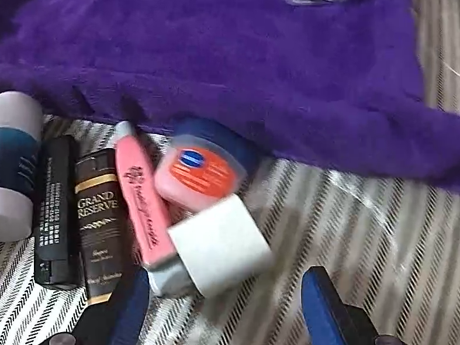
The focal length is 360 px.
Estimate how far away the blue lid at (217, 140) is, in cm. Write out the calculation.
Actual size ≈ 3.7 cm
Opposite edges: (181, 121), (258, 163)
Size in the image = sqrt((258 - 181)^2 + (163 - 121)^2) = 88 px
Depth = focal length * actual size / size in the image = 360 * 3.7 / 88 = 15.1 cm
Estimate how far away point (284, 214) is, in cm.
14.7
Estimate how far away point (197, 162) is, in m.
0.141
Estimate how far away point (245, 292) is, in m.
0.135
